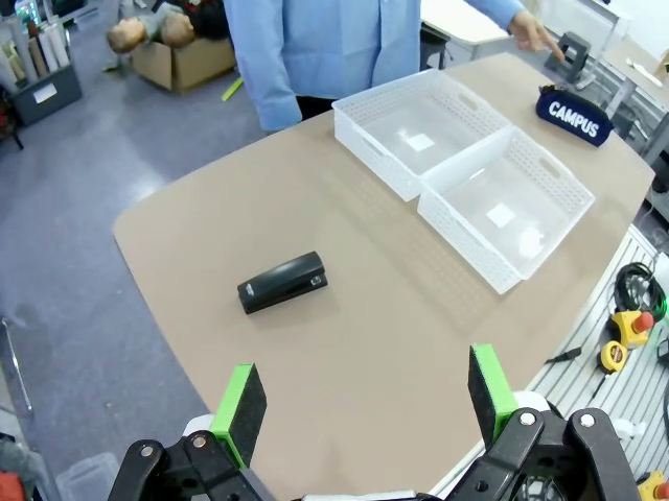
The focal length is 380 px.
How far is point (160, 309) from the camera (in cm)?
48.3
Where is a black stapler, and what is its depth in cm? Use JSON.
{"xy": [282, 282], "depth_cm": 47.7}
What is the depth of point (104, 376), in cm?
124.0
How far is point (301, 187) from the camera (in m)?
0.62
